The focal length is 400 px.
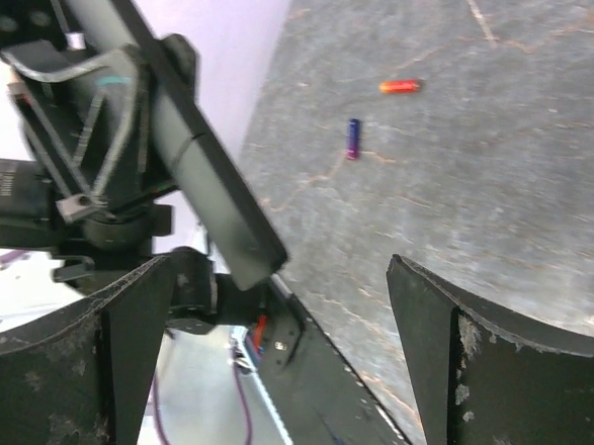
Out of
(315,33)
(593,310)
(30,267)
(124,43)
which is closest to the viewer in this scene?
(124,43)

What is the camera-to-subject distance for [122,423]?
103 mm

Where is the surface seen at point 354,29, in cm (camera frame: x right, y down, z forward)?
(6.6, -22.1, 45.1)

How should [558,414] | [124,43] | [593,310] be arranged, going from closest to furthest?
[558,414], [124,43], [593,310]

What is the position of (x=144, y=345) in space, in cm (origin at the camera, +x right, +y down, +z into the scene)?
(-4.6, 3.7, 11.8)

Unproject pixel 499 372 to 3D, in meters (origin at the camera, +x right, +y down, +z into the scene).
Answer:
(0.039, 0.029, 0.076)

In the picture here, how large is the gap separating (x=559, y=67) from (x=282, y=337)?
0.35m

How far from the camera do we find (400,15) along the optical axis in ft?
1.28

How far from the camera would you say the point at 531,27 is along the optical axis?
0.28m

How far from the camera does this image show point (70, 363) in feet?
0.25

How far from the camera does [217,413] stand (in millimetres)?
564

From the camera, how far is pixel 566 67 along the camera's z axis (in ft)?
0.83

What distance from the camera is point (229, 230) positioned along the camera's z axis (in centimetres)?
14.5

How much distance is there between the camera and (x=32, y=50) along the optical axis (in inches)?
7.68

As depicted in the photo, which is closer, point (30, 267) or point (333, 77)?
point (30, 267)

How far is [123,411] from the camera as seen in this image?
10.3cm

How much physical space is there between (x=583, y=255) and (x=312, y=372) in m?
0.27

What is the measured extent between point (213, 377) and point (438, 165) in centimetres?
46.3

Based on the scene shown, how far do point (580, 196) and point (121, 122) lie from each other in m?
0.25

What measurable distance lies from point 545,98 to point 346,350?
10.19 inches

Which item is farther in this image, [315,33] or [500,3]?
[315,33]

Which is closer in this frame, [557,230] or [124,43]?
[124,43]

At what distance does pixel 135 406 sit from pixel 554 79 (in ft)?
0.97
